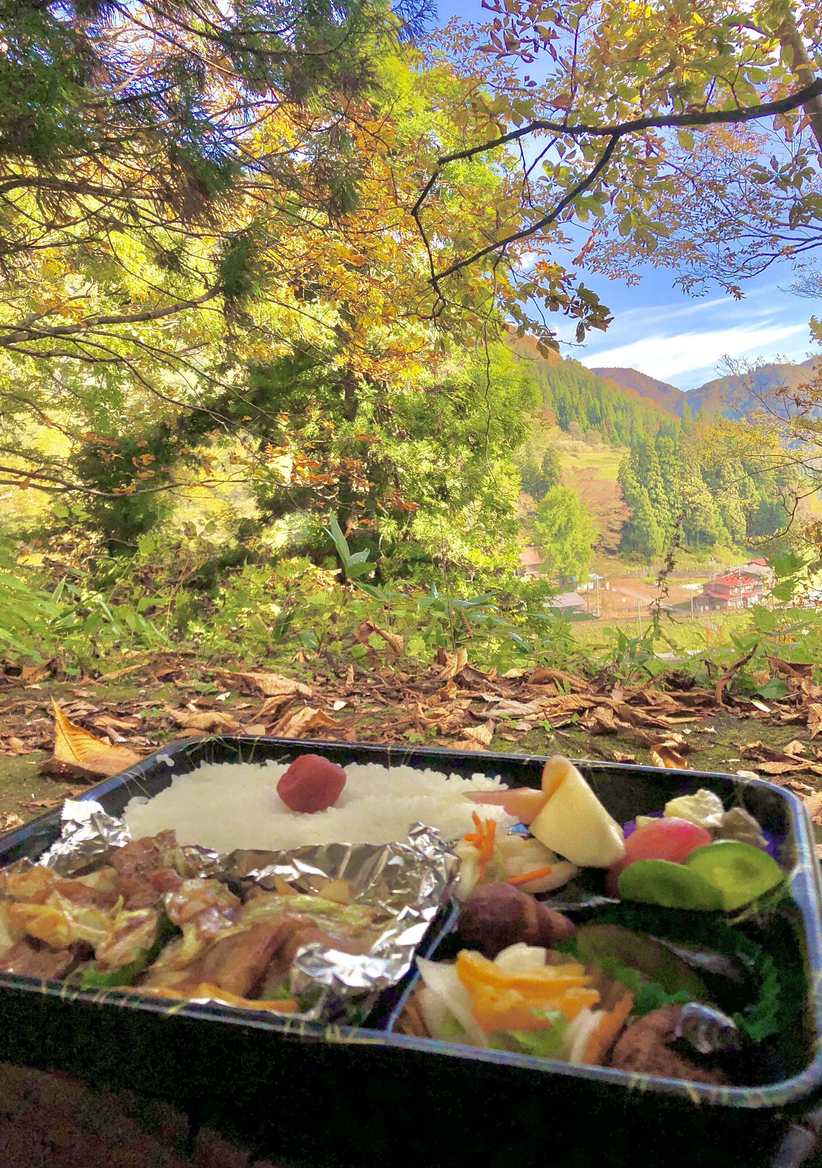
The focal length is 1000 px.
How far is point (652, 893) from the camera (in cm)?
29.7
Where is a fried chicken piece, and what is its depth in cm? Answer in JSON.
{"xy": [657, 1051], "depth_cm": 22.9}
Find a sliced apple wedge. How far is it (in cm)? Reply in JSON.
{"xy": [576, 819], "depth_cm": 32.5}
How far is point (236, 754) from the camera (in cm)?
43.7
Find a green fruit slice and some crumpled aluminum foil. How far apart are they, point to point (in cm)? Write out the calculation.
Green fruit slice: pixel (668, 885), depth ≈ 29.4 cm
Crumpled aluminum foil: pixel (307, 869), depth ≈ 31.6 cm
Offset in the image plane ≈ 10.8 cm
Depth offset = 31.6 − 29.4 = 2.2 cm
Total distance = √(offset in the image plane² + depth offset²) = √(10.8² + 2.2²) = 11.0 cm
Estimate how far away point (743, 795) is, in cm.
33.9
